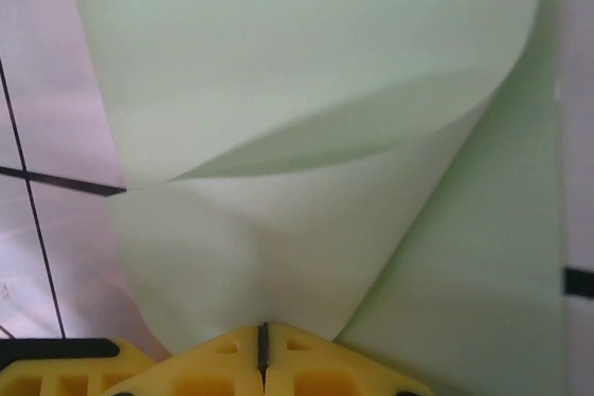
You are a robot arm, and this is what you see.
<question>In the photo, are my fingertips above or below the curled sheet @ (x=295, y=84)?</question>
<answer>In the photo, the fingertips are below the curled sheet @ (x=295, y=84).</answer>
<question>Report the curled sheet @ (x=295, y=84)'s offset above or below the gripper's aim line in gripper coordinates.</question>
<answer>Move the gripper 5.7cm up.</answer>
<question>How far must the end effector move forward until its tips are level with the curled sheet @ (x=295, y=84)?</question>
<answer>I'd say 0.7cm.</answer>
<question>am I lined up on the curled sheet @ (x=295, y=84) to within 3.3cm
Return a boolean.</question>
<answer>False</answer>
